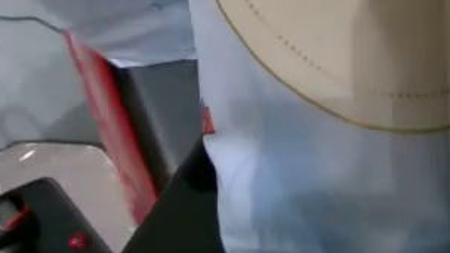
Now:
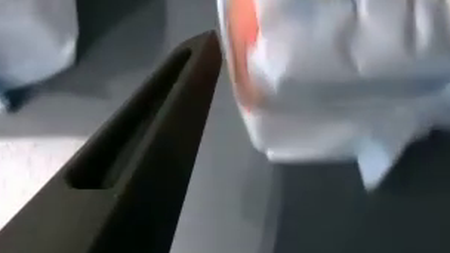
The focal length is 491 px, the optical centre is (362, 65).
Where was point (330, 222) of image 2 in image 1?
hidden
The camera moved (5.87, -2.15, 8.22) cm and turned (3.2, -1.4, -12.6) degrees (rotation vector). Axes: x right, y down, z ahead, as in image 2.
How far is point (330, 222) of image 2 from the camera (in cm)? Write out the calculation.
Same point in image 1: hidden, so can't triangulate
Depth ≈ 18.4 cm
